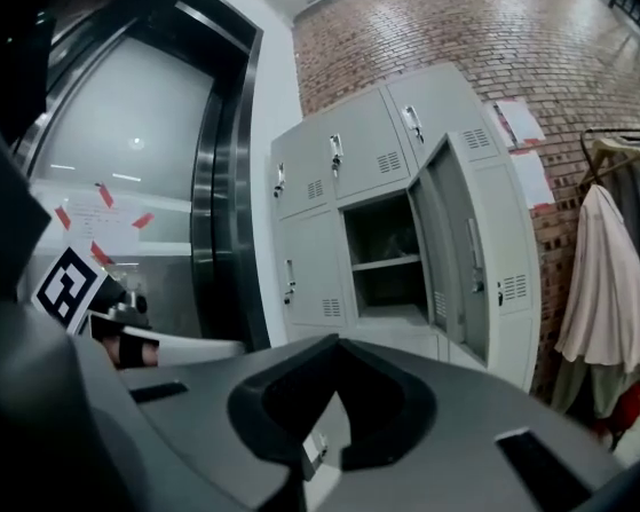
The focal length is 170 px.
### Locate a door with one point. Format: JSON
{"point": [458, 257]}

### Give the depth of the spot at pixel (246, 322) relative to the camera. [millimeters] Format: JSON
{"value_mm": 601}

